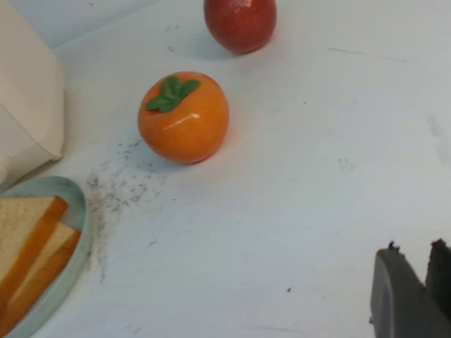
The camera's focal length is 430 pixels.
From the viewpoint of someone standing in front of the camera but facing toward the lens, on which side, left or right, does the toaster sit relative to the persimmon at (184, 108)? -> Right
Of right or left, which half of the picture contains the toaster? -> Left
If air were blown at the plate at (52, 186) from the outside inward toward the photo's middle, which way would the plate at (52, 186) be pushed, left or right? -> Right
